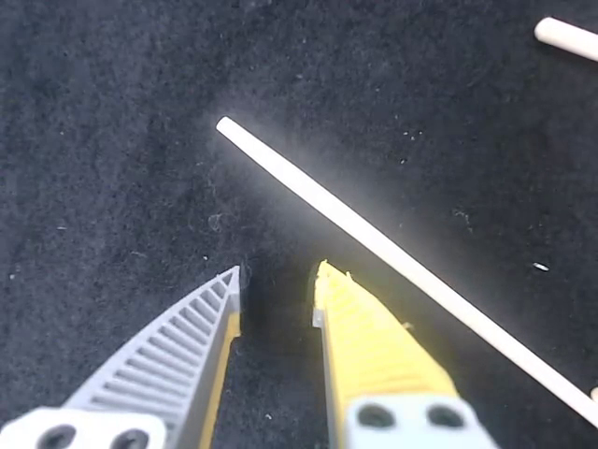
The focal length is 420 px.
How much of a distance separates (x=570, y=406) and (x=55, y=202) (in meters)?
0.170

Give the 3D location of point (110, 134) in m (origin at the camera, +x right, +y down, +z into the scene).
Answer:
(-0.051, -0.024, 0.122)

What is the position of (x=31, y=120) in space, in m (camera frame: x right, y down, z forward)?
(-0.073, -0.028, 0.121)

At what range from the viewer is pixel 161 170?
123 millimetres

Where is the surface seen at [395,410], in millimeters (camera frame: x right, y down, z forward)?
(18, 33, 73)

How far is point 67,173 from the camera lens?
12.3 cm

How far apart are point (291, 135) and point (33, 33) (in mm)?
77

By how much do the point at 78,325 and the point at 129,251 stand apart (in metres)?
0.028

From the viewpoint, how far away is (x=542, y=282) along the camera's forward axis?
0.426 ft

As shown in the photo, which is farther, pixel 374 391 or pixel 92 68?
pixel 92 68

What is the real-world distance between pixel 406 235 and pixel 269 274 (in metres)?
0.043

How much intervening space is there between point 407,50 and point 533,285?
8.0 cm

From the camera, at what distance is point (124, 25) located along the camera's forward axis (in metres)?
0.119

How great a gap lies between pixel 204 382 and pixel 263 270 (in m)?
0.045

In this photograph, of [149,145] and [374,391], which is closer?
[374,391]

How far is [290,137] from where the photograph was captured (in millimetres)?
123

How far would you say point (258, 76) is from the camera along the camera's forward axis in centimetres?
12.1

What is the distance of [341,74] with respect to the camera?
121mm

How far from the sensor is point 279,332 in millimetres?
130

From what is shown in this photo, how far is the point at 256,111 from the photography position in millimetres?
122

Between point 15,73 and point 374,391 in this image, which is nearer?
point 374,391
